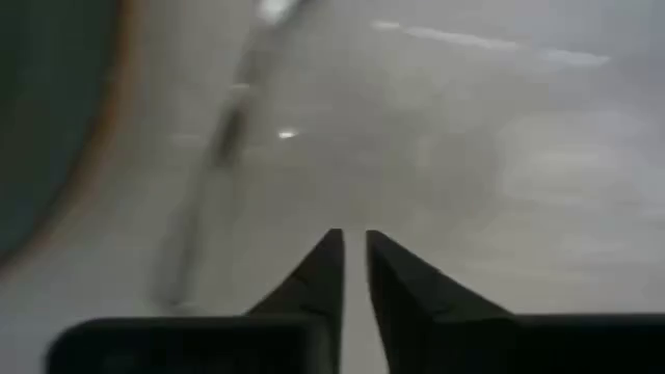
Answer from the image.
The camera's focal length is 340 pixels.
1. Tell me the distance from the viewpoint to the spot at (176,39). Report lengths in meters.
Approximately 0.110 m.
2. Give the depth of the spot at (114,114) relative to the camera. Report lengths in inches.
Approximately 4.6 in.
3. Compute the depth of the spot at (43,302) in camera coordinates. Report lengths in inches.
Approximately 5.5 in.
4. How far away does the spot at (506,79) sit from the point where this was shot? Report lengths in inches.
Approximately 4.4 in.
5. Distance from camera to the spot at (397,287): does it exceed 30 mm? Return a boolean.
True
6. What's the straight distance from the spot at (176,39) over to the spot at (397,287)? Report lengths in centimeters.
Approximately 10.2 cm.
